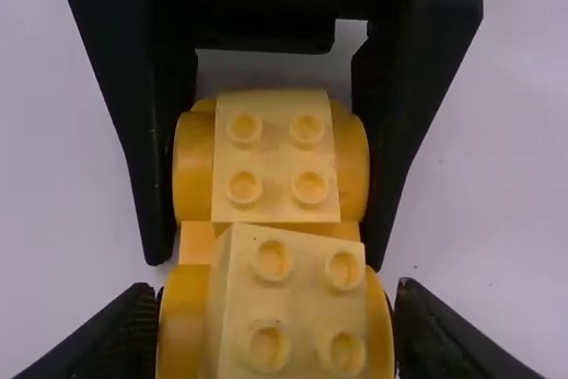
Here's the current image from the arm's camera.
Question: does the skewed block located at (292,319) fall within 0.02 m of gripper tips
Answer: Yes.

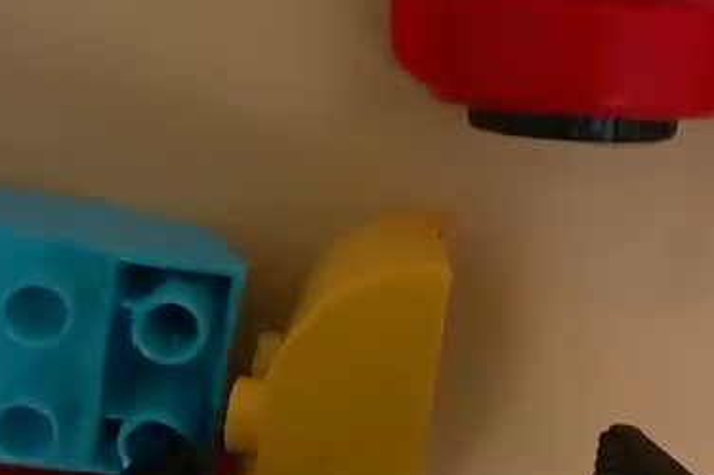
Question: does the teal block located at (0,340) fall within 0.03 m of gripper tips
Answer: No.

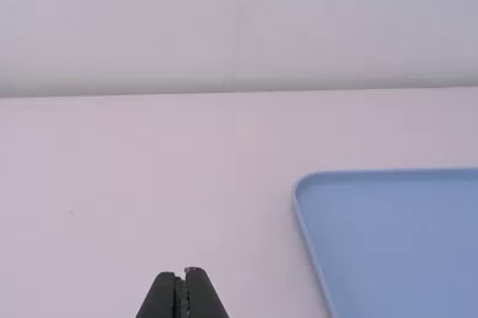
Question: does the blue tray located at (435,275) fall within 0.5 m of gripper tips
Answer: Yes.

